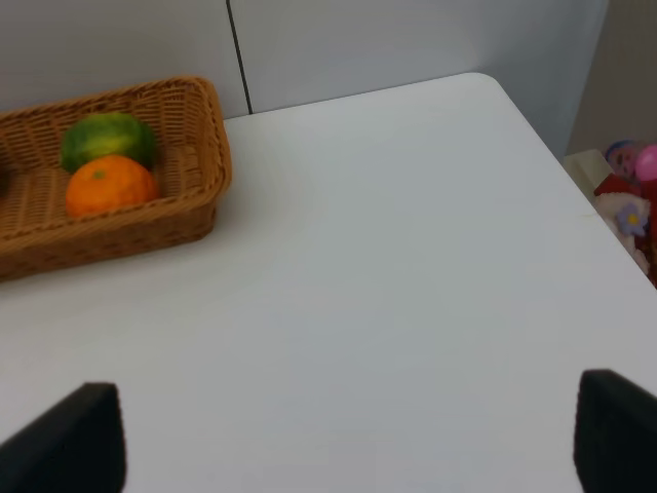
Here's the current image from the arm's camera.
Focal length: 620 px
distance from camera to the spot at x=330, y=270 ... 50 cm
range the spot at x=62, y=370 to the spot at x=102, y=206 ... 13 cm
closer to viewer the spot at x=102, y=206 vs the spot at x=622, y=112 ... the spot at x=102, y=206
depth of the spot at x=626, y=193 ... 65 cm
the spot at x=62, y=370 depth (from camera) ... 46 cm
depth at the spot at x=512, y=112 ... 63 cm
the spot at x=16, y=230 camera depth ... 47 cm
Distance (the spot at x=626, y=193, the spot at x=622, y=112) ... 14 cm
